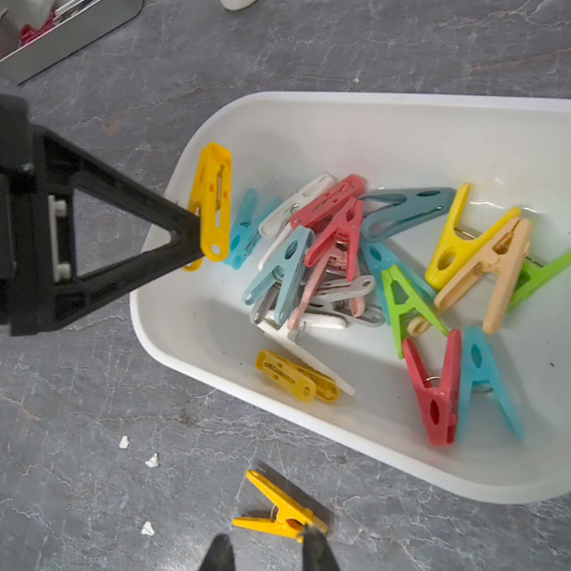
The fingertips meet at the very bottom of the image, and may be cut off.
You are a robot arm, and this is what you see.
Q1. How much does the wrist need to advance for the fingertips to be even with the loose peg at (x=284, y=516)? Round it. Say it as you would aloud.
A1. ten centimetres

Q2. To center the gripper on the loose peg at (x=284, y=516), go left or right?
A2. right

